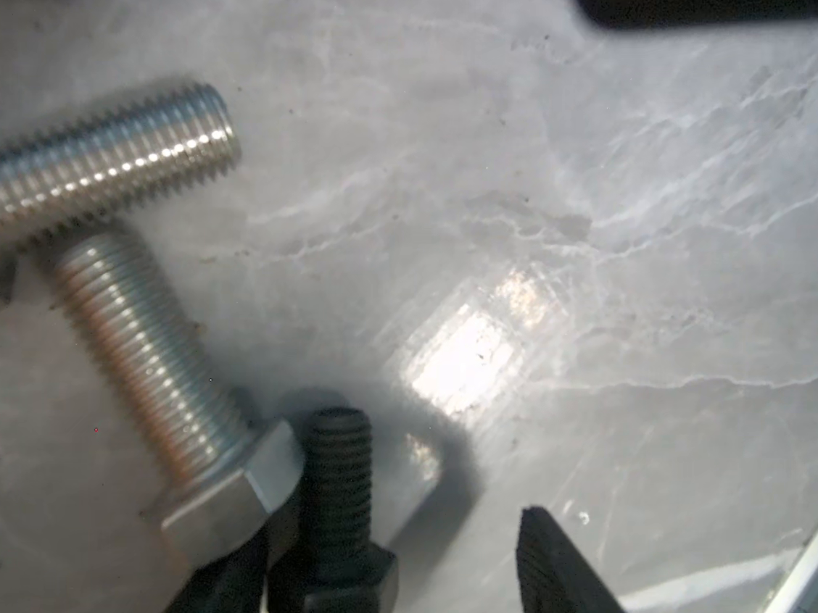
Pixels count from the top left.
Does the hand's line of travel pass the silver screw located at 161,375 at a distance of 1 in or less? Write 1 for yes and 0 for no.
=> 0
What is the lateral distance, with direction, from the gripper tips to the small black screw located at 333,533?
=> Probably 0.4 in to the left.
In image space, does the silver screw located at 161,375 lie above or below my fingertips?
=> In the photo, the silver screw located at 161,375 is above the fingertips.
